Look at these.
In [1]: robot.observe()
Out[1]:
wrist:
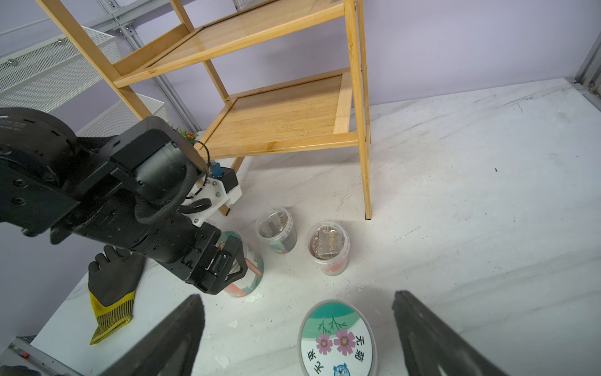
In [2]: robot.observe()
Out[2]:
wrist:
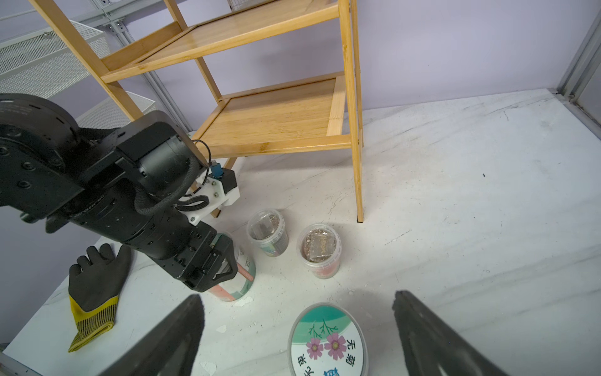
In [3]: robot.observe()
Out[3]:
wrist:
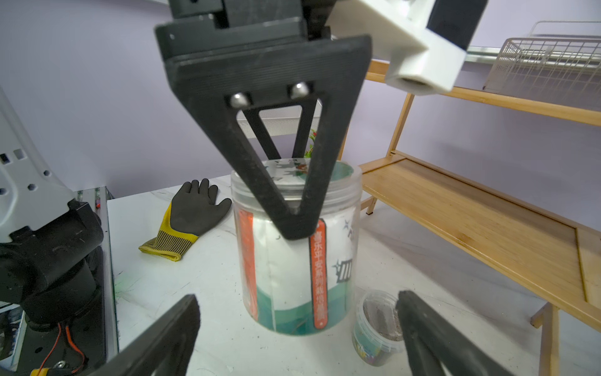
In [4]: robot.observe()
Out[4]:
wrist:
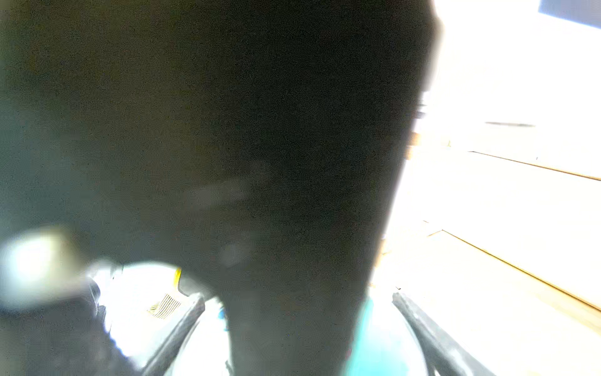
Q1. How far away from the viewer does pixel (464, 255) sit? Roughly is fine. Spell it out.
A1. Thirty-three centimetres

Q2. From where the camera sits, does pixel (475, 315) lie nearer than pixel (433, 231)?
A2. Yes

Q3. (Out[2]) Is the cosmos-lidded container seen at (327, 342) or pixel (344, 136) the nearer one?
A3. The cosmos-lidded container seen at (327, 342)

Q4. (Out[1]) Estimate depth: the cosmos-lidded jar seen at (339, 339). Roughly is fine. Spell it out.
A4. Twenty-three centimetres

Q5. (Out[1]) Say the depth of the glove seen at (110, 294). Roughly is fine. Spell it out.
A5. Forty-six centimetres

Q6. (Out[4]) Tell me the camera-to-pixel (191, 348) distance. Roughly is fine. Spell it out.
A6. Eight centimetres

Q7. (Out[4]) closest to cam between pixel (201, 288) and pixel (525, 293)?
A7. Pixel (201, 288)

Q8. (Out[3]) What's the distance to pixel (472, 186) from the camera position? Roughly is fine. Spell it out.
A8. Thirty-nine centimetres

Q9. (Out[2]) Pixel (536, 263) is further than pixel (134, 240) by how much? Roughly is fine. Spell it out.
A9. Eight centimetres

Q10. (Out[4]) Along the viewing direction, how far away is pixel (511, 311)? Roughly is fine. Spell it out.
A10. Twenty-four centimetres

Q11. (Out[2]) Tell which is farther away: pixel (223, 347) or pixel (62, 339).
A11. Pixel (62, 339)

